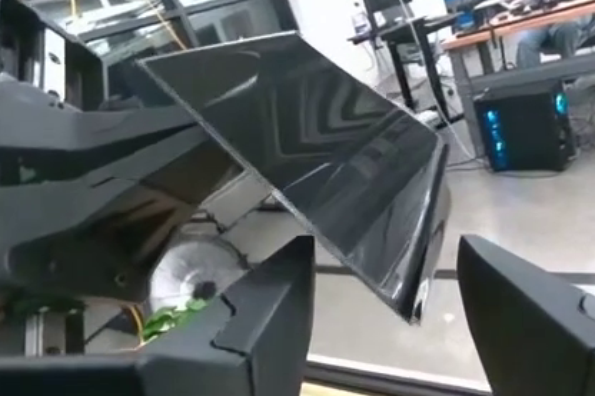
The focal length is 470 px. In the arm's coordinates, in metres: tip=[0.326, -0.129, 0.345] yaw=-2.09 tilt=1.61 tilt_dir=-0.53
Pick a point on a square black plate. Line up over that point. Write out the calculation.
Square black plate: pixel (312, 152)
Where the gripper would land: (394, 251)
Offset right in the image: about -0.008 m
Offset up in the image: about -0.001 m
Image right, in the arm's axes = (cos(yaw), sin(yaw)) = (cos(-2.09), sin(-2.09)) = (-0.496, -0.868)
Image up, in the arm's axes = (-sin(yaw), cos(yaw)) = (0.868, -0.496)
Move = offset right * image right + offset up * image up = -0.008 * (-0.496, -0.868) + (-0.001) * (0.868, -0.496) = (0.003, 0.007) m
Goal = tip + move = (0.326, -0.129) + (0.003, 0.007) = (0.329, -0.122) m
Distance to move = sqrt(0.003^2 + 0.007^2) = 0.008 m
Lined up before the move (within 0.02 m)? 0.008 < 0.02, so yes
